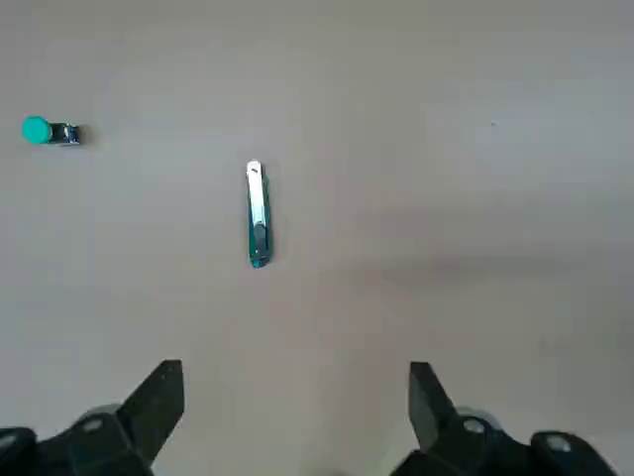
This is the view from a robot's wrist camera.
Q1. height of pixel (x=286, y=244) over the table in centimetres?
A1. It's 0.0cm up.

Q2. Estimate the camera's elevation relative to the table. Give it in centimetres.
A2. The camera is at 63.6cm.

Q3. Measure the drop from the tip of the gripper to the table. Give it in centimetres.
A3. I'd estimate 49.0cm.

